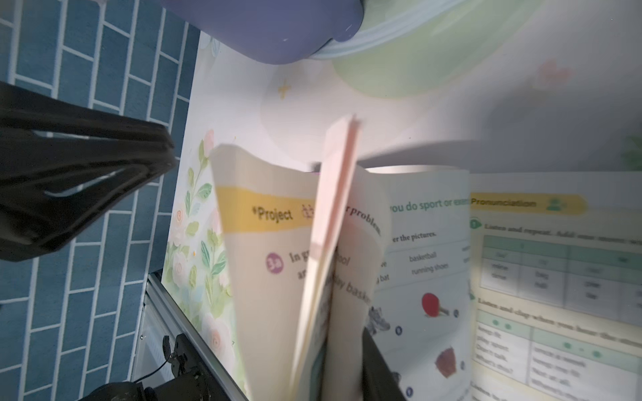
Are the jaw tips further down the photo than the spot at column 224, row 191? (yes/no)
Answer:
Yes.
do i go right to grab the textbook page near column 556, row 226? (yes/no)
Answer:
yes
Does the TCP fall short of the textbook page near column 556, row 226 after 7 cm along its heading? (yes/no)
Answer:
no
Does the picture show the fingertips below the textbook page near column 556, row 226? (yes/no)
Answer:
Yes.
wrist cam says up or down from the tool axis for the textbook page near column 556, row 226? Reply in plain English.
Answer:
The gripper, to aim squarely at the textbook page near column 556, row 226, must move in the image up.
